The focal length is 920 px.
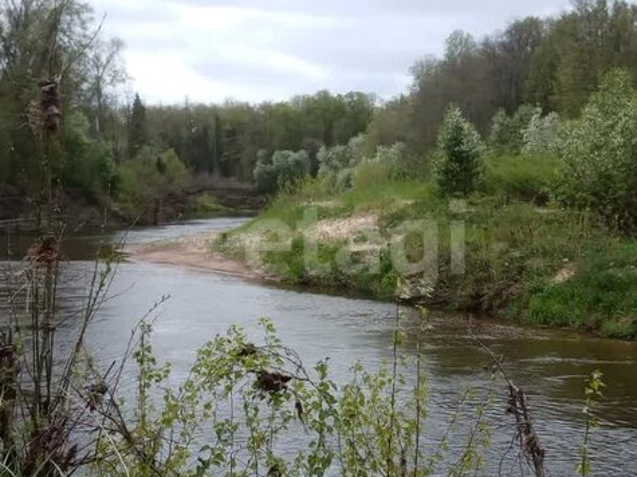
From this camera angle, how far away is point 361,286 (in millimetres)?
20437

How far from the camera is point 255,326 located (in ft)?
48.5

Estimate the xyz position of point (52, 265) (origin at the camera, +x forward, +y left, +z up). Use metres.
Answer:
(4.48, 1.28, -0.14)

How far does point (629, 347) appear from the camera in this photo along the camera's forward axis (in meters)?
13.8

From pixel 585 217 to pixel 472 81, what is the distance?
29.4 metres

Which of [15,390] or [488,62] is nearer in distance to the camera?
[15,390]

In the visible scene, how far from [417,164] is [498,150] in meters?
3.36

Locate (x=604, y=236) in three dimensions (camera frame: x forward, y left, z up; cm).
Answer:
(1874, -590, 4)

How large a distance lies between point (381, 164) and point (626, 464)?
28779mm

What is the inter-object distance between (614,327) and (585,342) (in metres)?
0.78

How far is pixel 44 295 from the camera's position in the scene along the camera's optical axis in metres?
4.78

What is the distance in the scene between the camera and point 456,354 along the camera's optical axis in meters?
12.7

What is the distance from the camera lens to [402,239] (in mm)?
21594

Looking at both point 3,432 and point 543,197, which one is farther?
point 543,197

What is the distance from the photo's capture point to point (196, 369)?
190 inches

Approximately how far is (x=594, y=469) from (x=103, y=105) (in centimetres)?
4641

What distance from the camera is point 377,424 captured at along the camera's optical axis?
3.84 meters

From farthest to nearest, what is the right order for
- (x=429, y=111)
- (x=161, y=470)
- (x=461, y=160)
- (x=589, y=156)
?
(x=429, y=111), (x=461, y=160), (x=589, y=156), (x=161, y=470)

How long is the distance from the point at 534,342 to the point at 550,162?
1145cm

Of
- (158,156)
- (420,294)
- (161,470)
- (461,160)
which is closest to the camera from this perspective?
(161,470)

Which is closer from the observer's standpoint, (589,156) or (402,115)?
(589,156)

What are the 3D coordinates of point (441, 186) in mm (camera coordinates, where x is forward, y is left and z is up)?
(24895, -3359, 1387)

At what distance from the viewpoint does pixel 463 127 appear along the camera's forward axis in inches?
979
